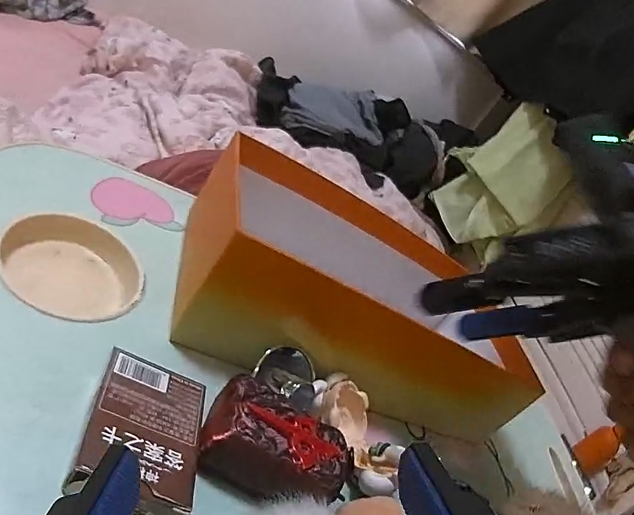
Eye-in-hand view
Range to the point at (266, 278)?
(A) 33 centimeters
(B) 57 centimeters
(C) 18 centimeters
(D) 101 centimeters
C

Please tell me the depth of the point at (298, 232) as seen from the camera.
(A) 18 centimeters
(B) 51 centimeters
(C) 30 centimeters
C

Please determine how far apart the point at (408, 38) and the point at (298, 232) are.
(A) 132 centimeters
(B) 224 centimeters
A

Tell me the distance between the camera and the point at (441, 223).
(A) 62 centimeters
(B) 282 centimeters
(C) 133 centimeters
C

